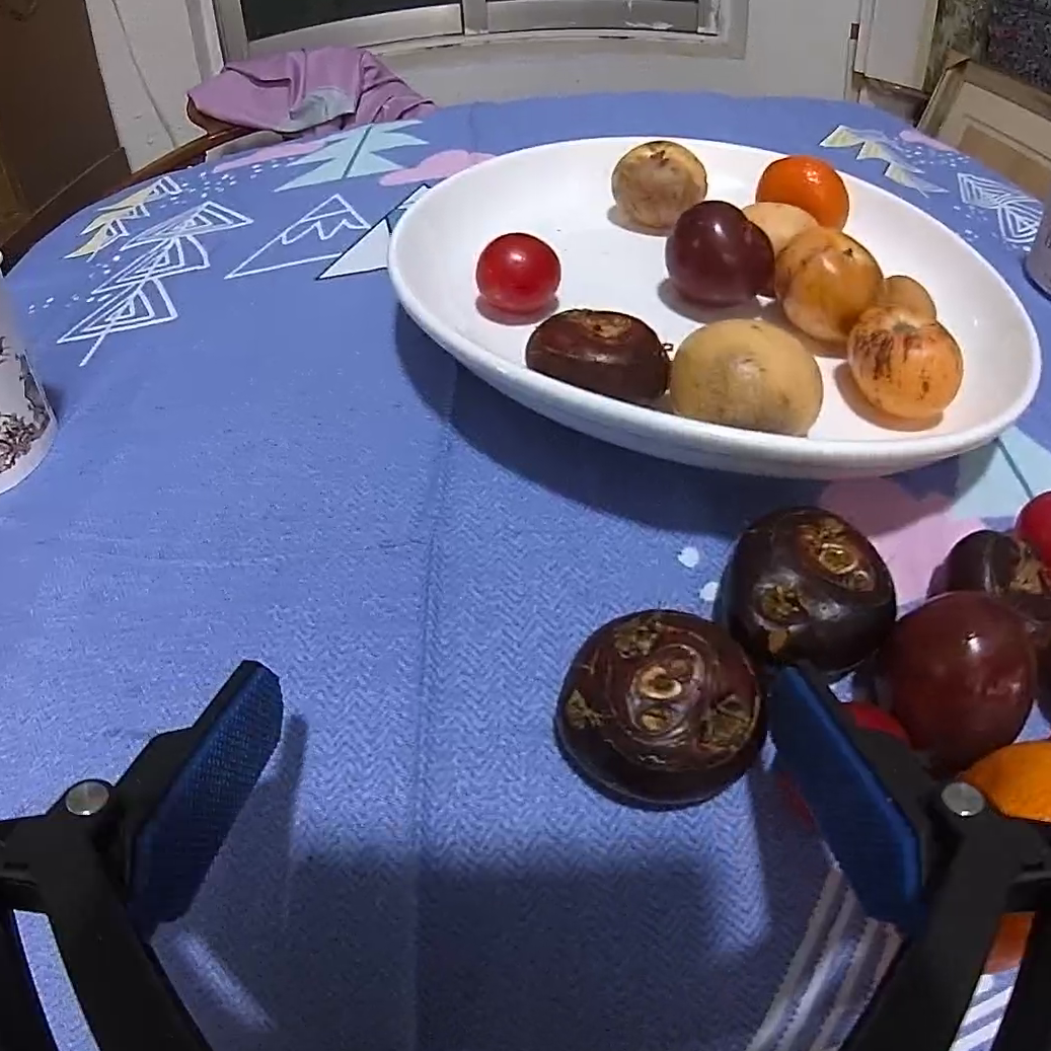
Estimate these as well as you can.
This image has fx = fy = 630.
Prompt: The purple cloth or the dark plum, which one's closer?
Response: the dark plum

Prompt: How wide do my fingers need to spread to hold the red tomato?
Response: ~0.029 metres

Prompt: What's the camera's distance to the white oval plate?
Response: ~0.132 metres

